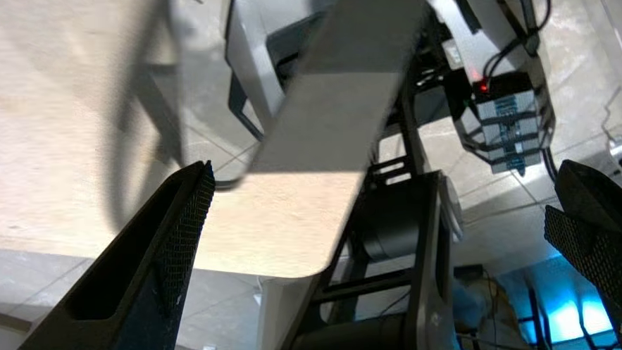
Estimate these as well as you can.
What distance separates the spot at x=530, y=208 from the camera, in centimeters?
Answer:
That's 149.5 cm.
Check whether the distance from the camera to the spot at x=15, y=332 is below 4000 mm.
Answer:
Yes.
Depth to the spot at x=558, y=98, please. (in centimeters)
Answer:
I'd say 114.1 cm.
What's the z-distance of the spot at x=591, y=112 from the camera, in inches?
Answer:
Roughly 45.9 in.
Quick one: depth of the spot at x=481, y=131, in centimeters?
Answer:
Depth: 87.9 cm.
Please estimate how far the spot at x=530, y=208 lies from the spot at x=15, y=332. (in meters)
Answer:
roughly 2.403 m
